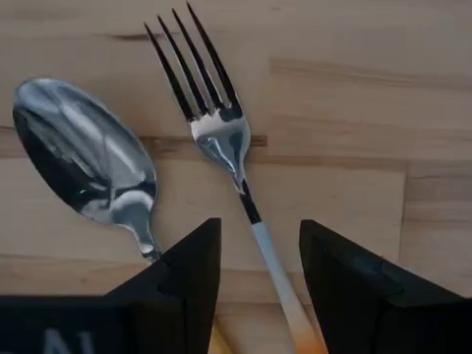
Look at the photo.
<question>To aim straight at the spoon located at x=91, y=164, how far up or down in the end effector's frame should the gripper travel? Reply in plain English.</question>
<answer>Roughly 0.9 inches up.</answer>
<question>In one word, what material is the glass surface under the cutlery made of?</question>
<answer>Wood</answer>
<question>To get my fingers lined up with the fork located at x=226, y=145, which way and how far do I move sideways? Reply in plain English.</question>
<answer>Estimate: 0.5 inches left.</answer>
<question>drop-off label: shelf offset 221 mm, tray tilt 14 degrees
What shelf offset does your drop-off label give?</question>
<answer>The shelf offset is 221 mm.</answer>
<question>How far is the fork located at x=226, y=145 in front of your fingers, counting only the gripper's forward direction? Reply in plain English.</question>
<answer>0.7 inches along the approach axis.</answer>
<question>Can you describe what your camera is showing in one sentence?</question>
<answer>A metal spoon and a metal fork lie on a light wooden surface, with the dark fingers of my gripper at the bottom of the view.</answer>
